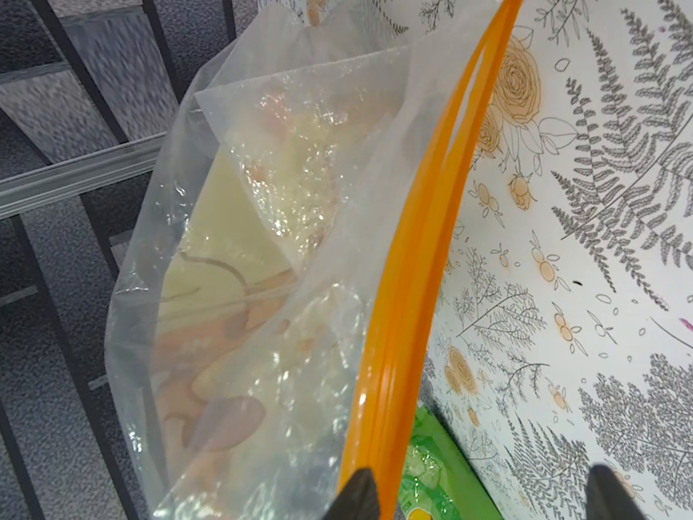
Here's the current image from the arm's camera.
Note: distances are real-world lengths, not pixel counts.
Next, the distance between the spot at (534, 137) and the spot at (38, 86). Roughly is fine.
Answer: Roughly 65 centimetres.
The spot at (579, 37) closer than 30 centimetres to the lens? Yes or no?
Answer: Yes.
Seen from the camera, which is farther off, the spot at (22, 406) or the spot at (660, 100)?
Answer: The spot at (22, 406).
